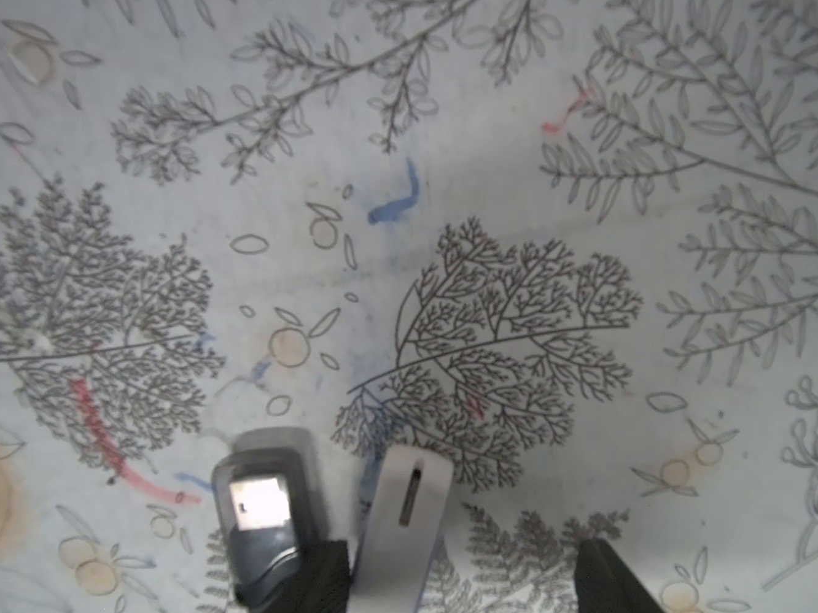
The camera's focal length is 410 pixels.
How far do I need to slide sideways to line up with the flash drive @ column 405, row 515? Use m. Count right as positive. -0.014
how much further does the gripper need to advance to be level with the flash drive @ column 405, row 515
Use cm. 0.6
